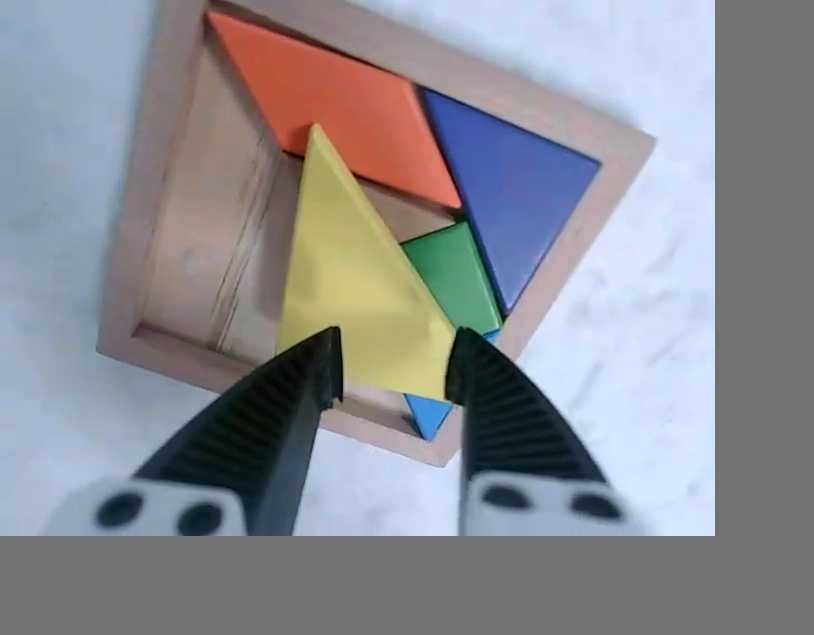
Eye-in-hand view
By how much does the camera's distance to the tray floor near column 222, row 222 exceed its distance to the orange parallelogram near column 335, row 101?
Something like 2.3 cm.

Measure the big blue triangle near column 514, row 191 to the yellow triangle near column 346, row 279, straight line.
~4.9 cm

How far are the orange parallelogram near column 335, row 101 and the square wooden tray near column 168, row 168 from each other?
roughly 5.0 cm

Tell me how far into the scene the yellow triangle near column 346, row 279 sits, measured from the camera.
The depth is 13.5 cm.

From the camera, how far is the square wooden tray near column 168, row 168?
Close to 13.6 cm.

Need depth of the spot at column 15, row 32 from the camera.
Maybe 12.3 cm.

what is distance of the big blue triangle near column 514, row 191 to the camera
12.9 cm from the camera.

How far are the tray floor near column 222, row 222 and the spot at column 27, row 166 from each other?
Close to 5.5 cm.

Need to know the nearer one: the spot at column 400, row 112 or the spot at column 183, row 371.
The spot at column 400, row 112, by the look of it.

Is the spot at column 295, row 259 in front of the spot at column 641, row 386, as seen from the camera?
Yep

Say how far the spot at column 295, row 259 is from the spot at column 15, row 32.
Roughly 8.8 cm.

